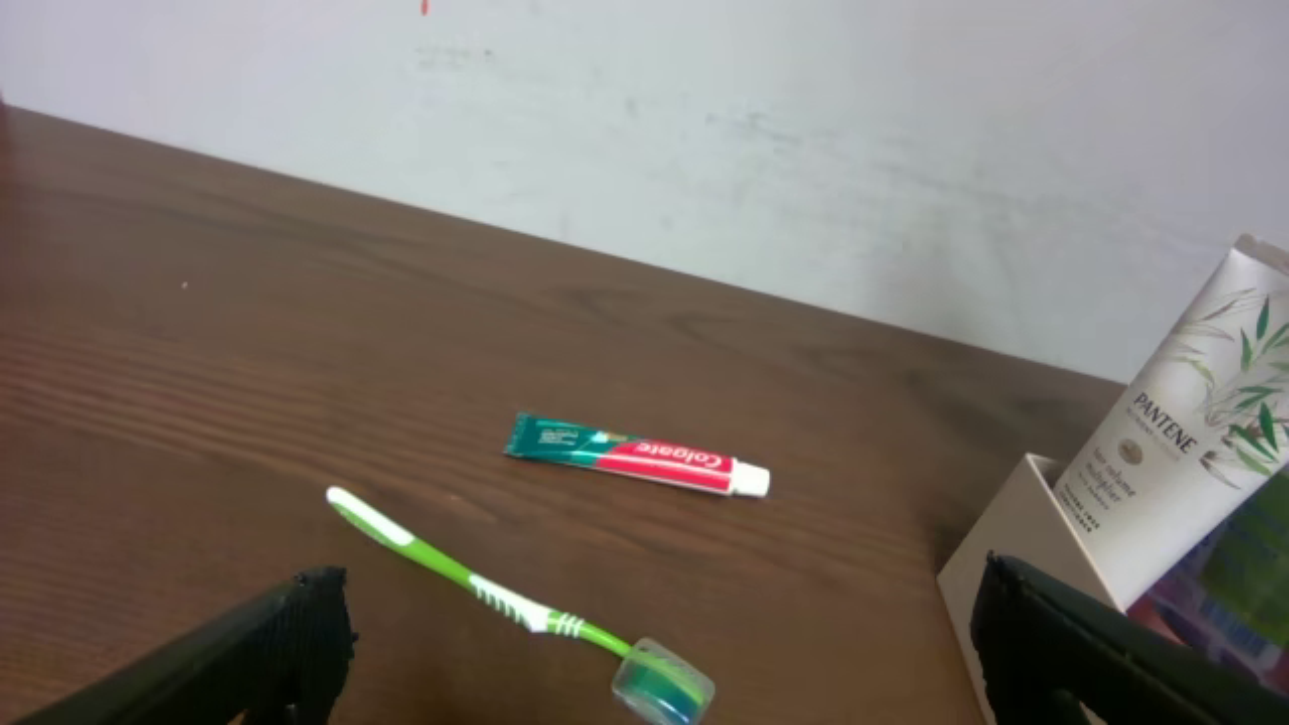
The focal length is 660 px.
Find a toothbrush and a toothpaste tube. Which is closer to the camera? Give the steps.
Toothbrush: pixel (665, 687), depth ≈ 25.2 cm
Toothpaste tube: pixel (556, 442), depth ≈ 36.2 cm
Compare the depths: 25.2 < 36.2
Closer: toothbrush
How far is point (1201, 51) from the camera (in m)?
0.503
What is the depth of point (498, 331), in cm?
46.2
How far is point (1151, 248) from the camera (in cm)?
58.6
